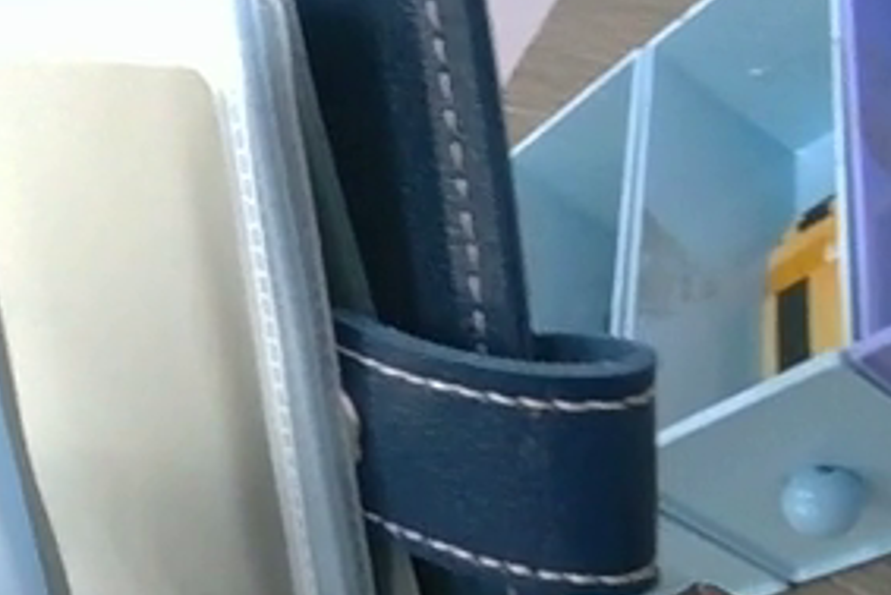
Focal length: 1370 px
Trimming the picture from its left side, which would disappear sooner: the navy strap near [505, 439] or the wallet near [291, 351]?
the wallet
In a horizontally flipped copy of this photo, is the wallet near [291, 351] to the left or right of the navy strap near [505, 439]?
right
